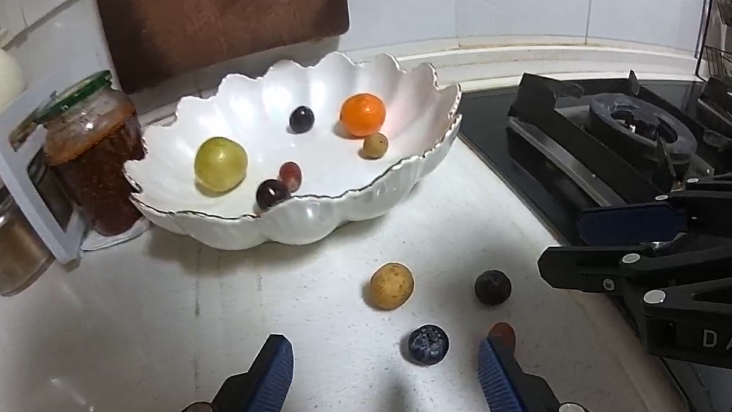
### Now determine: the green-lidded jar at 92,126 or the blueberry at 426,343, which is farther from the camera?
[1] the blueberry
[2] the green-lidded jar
[2]

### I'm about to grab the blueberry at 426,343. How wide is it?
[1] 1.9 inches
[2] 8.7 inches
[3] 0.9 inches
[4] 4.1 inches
[3]

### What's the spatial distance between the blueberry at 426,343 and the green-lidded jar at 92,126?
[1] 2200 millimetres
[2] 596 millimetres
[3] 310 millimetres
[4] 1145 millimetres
[3]

